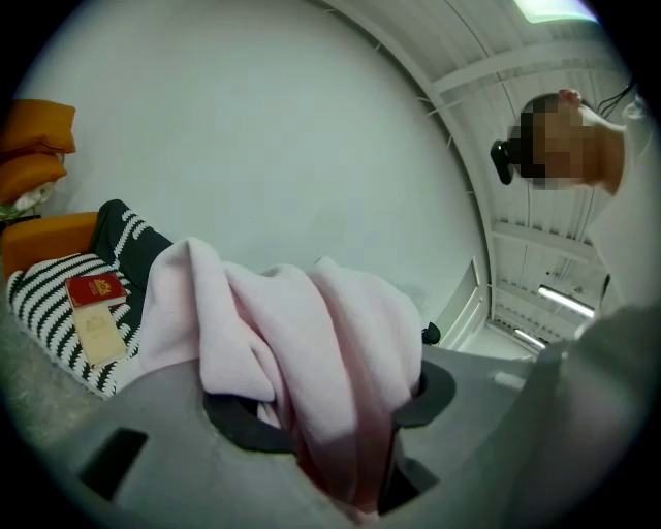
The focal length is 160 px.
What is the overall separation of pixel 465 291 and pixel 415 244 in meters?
2.66

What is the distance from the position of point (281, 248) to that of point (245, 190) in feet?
1.24

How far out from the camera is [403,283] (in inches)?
56.09

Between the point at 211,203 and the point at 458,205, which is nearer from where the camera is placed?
the point at 211,203

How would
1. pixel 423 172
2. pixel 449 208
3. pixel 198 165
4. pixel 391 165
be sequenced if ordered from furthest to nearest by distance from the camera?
pixel 449 208 > pixel 423 172 > pixel 391 165 > pixel 198 165

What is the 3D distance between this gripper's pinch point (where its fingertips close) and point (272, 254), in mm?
856

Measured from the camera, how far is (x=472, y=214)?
170.4 cm

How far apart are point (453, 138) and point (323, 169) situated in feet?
4.71

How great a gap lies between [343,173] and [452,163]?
139.8 centimetres

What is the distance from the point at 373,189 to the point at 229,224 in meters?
0.93

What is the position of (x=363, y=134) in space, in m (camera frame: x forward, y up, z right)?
(0.862, 0.852, 0.214)

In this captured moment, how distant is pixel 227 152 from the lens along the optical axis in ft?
2.04

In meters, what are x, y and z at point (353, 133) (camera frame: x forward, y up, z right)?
(0.840, 0.834, 0.148)

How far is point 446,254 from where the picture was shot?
163.3 cm

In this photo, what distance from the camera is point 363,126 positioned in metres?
0.84

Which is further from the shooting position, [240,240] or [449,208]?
[449,208]

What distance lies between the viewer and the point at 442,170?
1233 mm

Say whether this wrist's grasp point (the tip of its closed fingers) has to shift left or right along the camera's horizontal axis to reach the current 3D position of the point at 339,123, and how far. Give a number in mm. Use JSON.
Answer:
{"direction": "right", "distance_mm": 44}

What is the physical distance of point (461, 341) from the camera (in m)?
3.67

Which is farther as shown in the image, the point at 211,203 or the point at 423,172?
the point at 423,172

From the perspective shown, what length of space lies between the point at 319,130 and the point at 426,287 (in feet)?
5.94

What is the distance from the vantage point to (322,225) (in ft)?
3.12

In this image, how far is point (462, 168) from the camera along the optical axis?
1.36 m

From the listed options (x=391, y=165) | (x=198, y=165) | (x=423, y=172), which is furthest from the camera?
(x=423, y=172)

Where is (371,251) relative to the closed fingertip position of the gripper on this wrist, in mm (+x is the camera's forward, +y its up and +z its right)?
(1043, 134, 296)

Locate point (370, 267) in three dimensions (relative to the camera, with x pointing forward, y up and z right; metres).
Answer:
(1.196, -0.038, 0.307)
